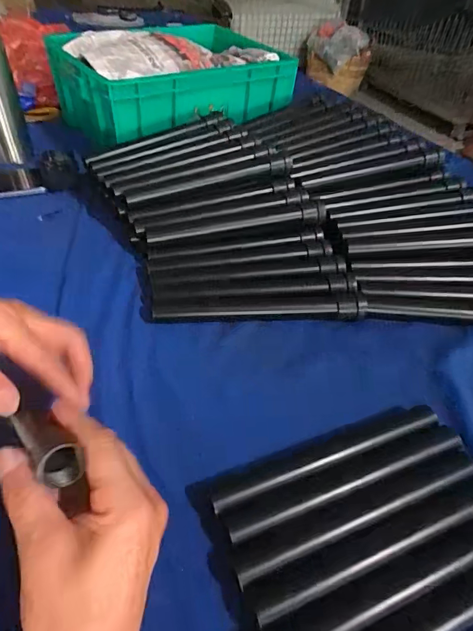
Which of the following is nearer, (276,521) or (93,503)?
(93,503)

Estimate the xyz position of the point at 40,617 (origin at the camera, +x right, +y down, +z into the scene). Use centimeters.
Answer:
(-9.6, 14.8, 19.2)

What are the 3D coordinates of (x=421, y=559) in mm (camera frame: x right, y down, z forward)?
(134, 176, 284)

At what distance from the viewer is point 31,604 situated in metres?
0.194

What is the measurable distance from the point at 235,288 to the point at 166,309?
0.087m

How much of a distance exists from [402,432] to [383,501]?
0.068 m

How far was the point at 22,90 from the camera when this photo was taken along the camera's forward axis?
0.809 metres

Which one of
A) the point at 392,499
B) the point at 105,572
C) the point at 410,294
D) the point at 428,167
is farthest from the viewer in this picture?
the point at 428,167

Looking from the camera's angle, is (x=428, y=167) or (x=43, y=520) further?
(x=428, y=167)

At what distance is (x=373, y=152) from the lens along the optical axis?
0.638 meters

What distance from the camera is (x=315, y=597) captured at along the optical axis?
0.867 ft

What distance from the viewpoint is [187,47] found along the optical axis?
2.388 feet

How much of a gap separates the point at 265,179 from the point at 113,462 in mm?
464

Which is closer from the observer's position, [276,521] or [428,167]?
[276,521]

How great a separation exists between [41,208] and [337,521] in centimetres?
58.3

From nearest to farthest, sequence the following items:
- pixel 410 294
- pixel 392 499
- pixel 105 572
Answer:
1. pixel 105 572
2. pixel 392 499
3. pixel 410 294

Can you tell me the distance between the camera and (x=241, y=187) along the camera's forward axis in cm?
56.4

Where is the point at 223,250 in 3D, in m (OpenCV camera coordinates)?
(-0.017, -0.085, 0.517)

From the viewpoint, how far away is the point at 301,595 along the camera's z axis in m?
0.263

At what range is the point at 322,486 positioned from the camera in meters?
0.317

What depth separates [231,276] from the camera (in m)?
0.488

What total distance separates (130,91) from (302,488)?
602 mm

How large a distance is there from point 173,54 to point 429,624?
0.838 meters
